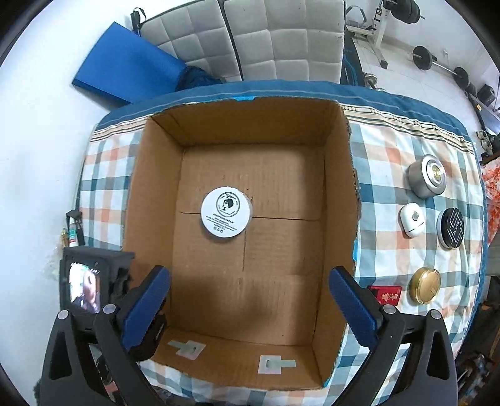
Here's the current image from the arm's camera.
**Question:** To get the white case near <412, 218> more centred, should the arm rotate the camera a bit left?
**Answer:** no

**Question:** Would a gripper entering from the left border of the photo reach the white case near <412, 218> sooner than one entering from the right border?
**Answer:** no

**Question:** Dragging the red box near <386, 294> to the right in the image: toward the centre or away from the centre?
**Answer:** away from the centre

